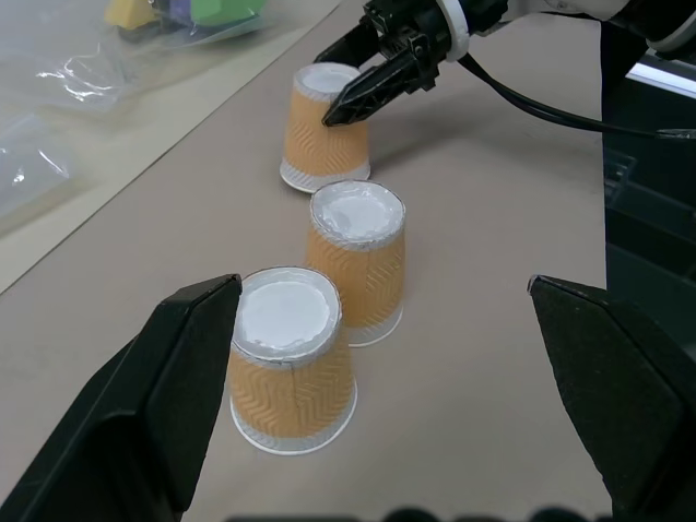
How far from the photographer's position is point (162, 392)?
0.205 feet

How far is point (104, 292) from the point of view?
289 millimetres

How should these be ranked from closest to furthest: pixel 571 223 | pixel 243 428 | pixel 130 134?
pixel 243 428 → pixel 571 223 → pixel 130 134

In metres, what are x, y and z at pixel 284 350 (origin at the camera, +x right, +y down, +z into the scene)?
(-0.026, 0.036, 0.176)

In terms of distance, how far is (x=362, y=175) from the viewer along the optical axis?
0.358 meters

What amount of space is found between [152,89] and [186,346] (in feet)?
1.614

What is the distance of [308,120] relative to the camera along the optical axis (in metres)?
0.329

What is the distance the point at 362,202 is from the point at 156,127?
290 mm

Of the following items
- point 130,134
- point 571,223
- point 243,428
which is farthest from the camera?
point 130,134

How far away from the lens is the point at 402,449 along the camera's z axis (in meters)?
0.226

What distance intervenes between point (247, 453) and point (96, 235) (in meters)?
0.210

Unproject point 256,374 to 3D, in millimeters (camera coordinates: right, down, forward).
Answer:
(-39, 48, 182)

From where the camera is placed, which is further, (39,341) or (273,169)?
(273,169)

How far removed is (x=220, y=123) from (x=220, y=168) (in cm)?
7.7

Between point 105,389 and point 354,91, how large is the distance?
0.931ft

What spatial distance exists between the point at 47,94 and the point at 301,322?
40.3cm

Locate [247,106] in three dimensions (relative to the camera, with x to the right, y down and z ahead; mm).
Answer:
(-107, -165, 459)

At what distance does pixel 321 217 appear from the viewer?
23.3cm

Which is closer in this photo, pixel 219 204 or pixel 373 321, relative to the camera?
pixel 373 321

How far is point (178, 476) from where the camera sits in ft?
0.222

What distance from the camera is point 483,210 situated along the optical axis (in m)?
0.356

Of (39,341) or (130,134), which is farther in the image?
(130,134)

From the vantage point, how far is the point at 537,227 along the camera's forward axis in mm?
345
